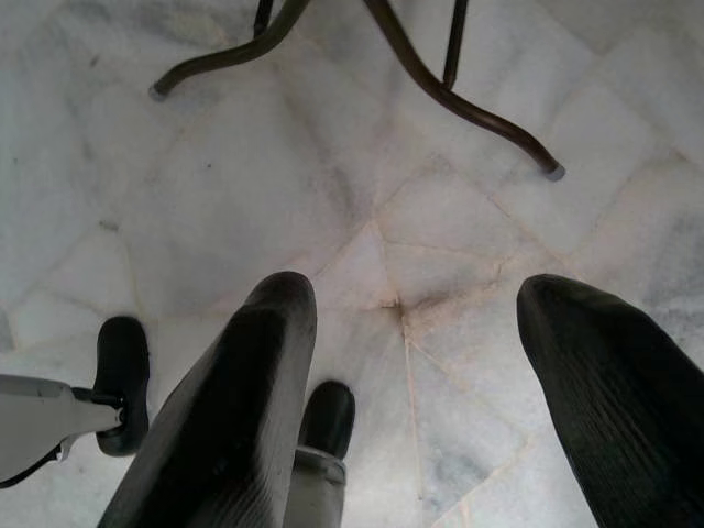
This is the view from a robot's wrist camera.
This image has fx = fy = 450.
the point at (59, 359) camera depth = 666 mm
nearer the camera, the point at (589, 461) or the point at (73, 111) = the point at (589, 461)
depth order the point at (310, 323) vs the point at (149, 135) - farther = the point at (149, 135)
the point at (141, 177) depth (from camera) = 703 mm
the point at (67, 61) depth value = 738 mm
